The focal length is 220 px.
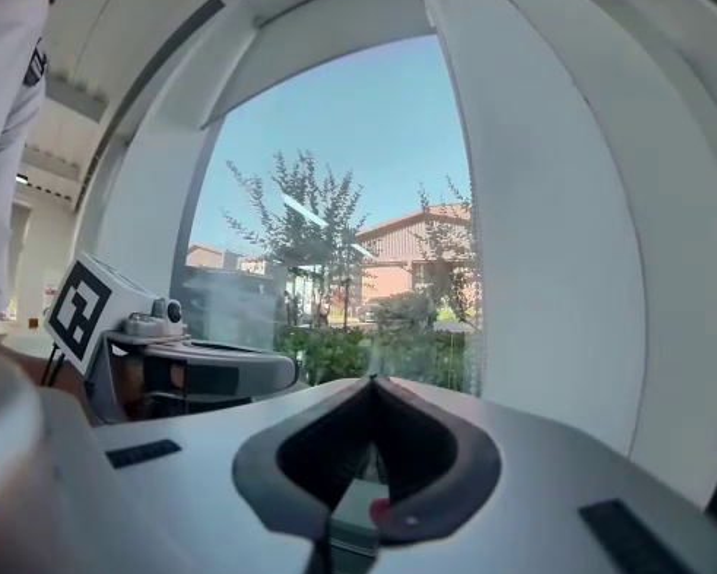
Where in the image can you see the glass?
(348, 212)

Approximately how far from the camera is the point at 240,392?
14.1cm

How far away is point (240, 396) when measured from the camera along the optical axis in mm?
141

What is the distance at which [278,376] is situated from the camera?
0.153 meters

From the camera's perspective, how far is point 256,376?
5.76 inches
